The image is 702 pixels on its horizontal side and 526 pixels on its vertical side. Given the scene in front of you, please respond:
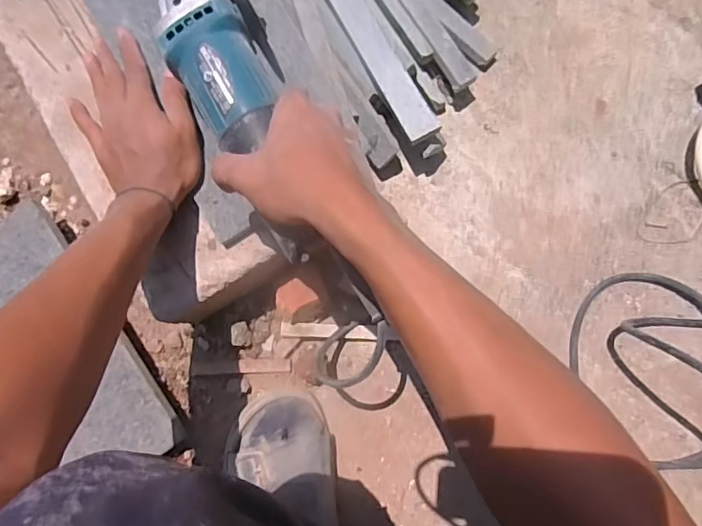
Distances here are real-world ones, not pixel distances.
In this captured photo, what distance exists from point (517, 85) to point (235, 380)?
42.0cm

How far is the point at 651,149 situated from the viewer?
0.530 m

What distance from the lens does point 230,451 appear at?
0.521 meters

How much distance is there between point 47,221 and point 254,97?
31.2 cm

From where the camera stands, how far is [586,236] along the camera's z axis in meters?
0.528

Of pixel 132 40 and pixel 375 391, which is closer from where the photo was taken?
pixel 132 40

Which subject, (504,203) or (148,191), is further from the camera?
(504,203)

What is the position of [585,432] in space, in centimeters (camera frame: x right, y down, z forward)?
(10.7, 7.8, 24.2)

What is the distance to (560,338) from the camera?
0.522 meters

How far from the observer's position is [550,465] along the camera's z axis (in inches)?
9.32

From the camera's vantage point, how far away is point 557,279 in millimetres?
528

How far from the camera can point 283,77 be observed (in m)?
0.465

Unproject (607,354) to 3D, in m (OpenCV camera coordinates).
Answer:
(0.246, 0.089, 0.514)

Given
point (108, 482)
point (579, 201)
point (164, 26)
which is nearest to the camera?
point (108, 482)

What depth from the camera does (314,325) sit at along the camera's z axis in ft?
1.758

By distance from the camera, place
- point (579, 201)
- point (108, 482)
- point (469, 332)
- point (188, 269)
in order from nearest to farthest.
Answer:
point (108, 482)
point (469, 332)
point (188, 269)
point (579, 201)

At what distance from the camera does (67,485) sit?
16.6 cm

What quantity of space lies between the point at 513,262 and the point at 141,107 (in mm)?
370

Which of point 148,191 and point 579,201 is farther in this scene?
point 579,201

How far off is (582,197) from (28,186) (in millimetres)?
602

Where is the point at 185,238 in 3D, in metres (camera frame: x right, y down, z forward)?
(-0.148, -0.021, 0.473)

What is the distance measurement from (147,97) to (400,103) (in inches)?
8.83

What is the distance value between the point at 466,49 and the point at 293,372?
368 millimetres
